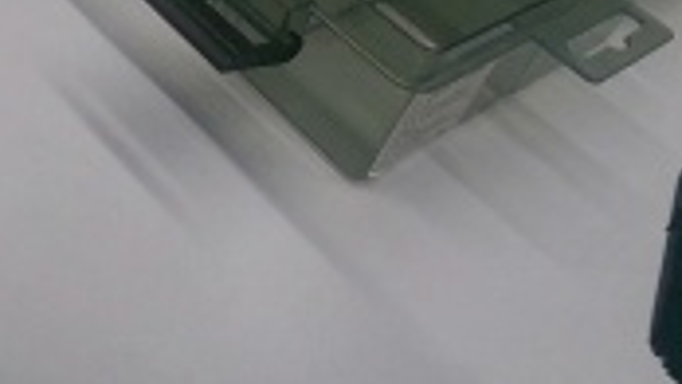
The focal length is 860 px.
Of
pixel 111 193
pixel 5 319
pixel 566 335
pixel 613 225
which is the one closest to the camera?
pixel 5 319

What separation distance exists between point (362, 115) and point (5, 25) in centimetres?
8.7

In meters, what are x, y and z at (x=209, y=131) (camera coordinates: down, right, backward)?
(-0.014, -0.030, -0.194)

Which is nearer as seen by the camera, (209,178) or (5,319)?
(5,319)

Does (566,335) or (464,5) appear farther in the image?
(464,5)

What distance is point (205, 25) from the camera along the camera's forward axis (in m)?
0.17

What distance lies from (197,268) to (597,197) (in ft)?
0.36

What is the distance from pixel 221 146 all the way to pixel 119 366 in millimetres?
62

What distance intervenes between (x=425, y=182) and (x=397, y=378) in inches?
2.20

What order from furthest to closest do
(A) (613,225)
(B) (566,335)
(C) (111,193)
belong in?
(A) (613,225), (B) (566,335), (C) (111,193)

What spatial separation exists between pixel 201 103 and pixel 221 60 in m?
0.04

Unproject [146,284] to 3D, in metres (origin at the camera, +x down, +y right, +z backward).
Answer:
(0.018, -0.037, -0.161)

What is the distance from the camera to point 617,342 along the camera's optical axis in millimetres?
197

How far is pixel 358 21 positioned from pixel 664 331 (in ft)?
0.32

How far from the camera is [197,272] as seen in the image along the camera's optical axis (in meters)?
0.17

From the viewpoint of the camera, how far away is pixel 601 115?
0.25 metres

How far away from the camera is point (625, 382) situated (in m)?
0.19

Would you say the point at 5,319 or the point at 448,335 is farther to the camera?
the point at 448,335

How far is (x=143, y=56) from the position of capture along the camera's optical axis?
202 mm

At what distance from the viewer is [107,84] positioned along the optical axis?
0.19 meters

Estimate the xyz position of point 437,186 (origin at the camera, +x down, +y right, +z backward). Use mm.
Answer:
(-2, 22, -210)

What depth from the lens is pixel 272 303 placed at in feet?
0.55

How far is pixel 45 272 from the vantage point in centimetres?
15.3
